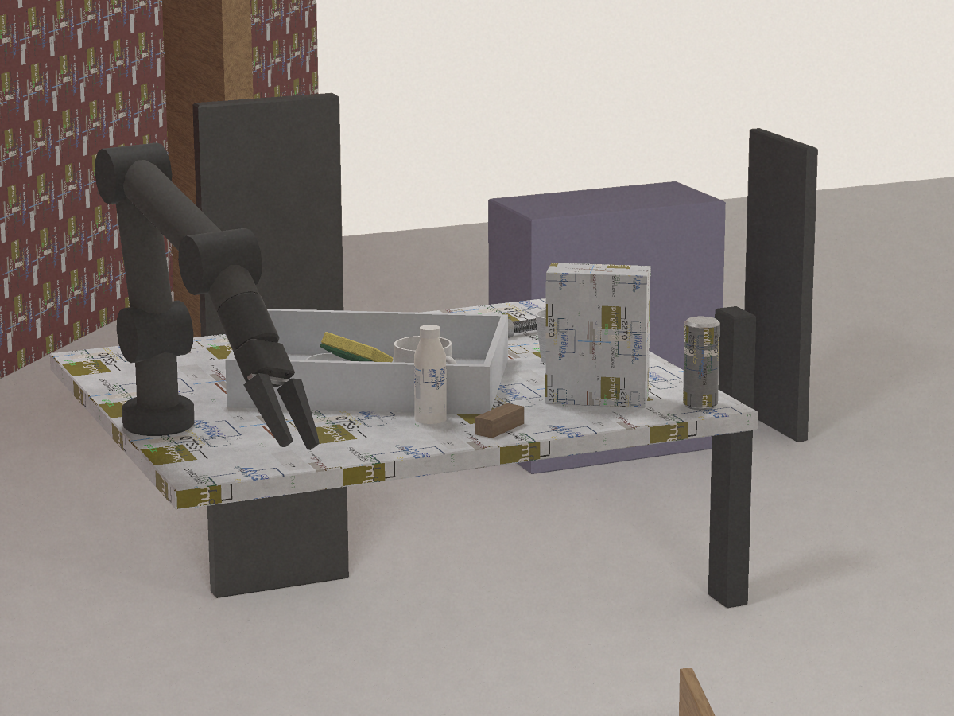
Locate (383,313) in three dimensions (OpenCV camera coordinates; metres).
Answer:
(-0.151, -0.072, 3.903)

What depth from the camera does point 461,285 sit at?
305.34 inches

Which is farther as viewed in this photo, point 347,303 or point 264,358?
point 347,303

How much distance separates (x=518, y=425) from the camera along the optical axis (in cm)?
357.0

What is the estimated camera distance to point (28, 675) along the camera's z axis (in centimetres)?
477.9

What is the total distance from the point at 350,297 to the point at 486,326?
3741mm

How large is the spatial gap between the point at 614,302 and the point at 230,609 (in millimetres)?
1769

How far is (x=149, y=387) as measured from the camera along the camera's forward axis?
11.583 feet

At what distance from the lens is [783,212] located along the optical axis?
6114mm

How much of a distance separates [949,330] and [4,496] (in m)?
2.932

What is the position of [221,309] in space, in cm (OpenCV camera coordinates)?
(-34.0, -6.4, 322.2)

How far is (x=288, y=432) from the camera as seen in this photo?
10.302 ft

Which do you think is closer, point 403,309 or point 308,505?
point 308,505

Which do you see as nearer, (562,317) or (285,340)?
(562,317)

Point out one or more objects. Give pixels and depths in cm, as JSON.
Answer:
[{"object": "block", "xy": [499, 420], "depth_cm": 352.4}, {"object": "can", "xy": [701, 363], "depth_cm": 361.9}]

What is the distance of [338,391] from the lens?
11.940 ft

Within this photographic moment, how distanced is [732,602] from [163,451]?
1.953 metres

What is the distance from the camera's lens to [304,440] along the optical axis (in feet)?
10.467
